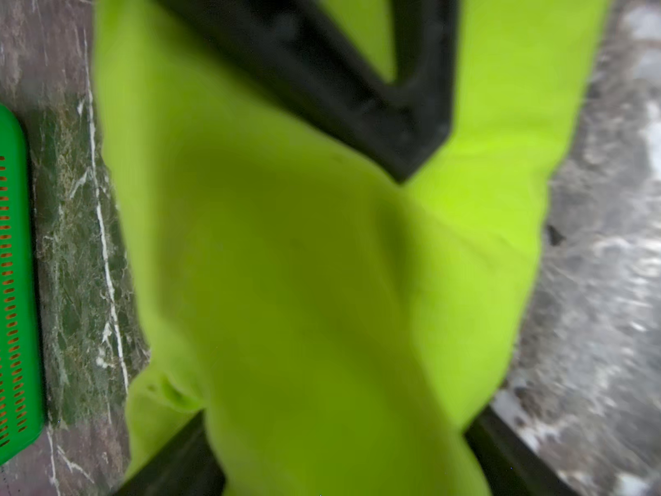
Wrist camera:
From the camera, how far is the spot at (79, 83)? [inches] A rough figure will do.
8 inches
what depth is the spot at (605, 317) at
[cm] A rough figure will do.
8 centimeters
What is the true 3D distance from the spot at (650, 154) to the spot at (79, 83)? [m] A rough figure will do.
0.29 meters
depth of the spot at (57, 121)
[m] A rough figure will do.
0.22 meters
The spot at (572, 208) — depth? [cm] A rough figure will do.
8 centimeters
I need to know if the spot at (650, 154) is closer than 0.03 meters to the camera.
no
